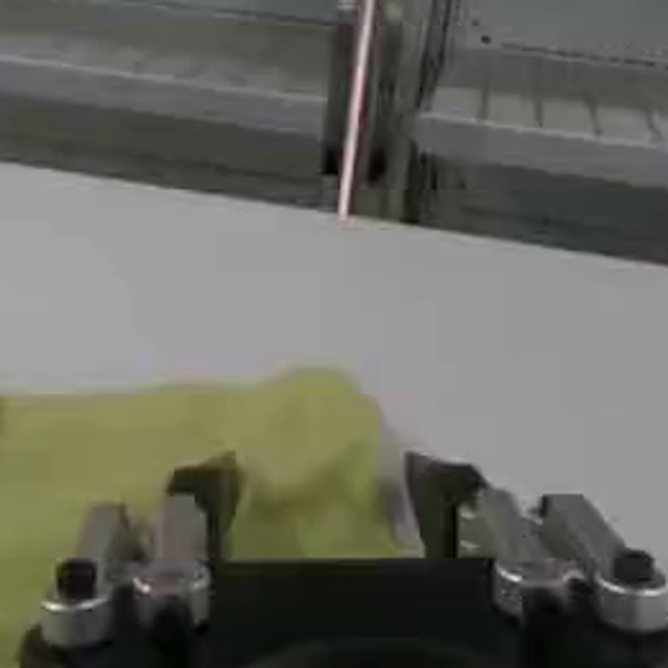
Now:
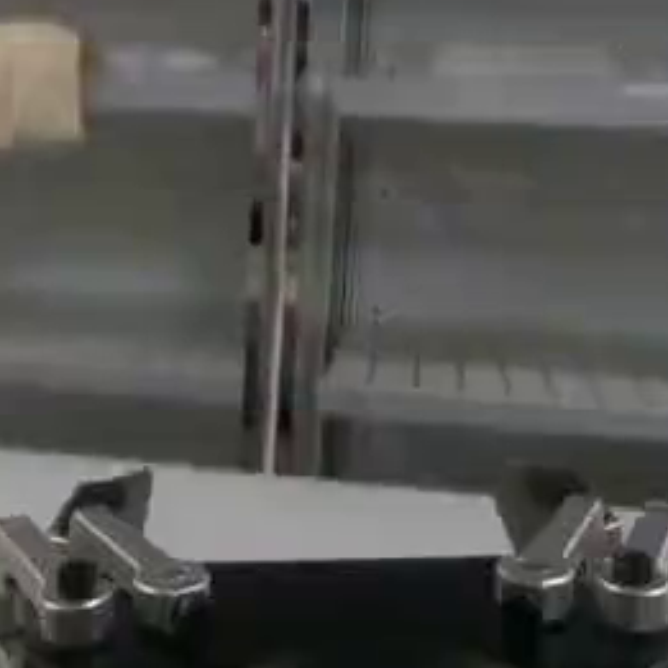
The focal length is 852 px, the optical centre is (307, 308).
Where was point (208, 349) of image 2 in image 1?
[287, 71]
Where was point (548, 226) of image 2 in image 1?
out of view
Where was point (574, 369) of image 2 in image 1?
out of view
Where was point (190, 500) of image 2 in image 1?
[263, 250]
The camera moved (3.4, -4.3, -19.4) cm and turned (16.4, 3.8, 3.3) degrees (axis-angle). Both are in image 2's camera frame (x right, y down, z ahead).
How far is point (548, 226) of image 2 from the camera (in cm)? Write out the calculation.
Match in image 1: out of view, so can't triangulate
Estimated depth: about 135.7 cm
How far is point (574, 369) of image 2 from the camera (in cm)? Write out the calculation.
Match in image 1: out of view, so can't triangulate
Estimated depth: about 117.7 cm
